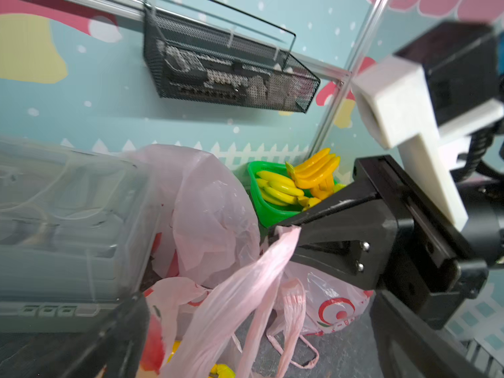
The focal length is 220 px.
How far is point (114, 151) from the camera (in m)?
0.557
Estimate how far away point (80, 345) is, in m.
0.067
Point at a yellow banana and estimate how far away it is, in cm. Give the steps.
Location: (321, 152)
Edge pixels: (294, 172), (330, 148)
Size in pixels = sqrt((330 - 294)**2 + (172 - 148)**2) = 43 px
Real size ~ 16.5 cm
Distance = focal length * real size / size in pixels = 220 * 16.5 / 43 = 84.4 cm
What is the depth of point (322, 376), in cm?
42.4
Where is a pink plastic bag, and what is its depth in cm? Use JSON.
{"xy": [206, 239], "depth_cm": 38.2}
